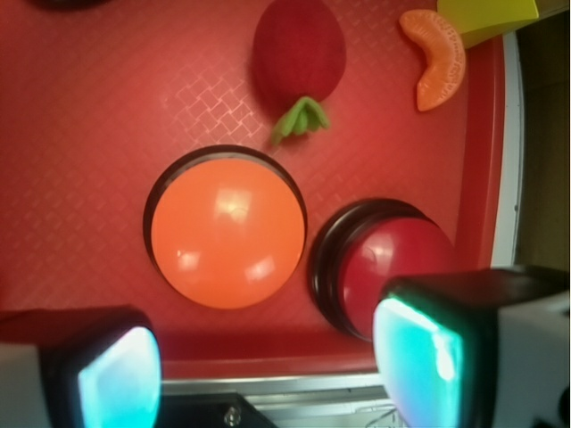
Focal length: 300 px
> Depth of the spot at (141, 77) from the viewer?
~6.0 inches
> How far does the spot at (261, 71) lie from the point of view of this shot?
~5.4 inches
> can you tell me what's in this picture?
a red tray holds two round buttons and some small toy food pieces, with a gripper's two fingertips showing at the bottom.
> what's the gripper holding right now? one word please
nothing
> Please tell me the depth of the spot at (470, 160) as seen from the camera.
~7.4 inches
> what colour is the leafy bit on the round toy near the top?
the leafy bit is green.
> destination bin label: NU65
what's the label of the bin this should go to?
it should go to the bin labelled NU65.
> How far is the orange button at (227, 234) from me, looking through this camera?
~5.3 inches
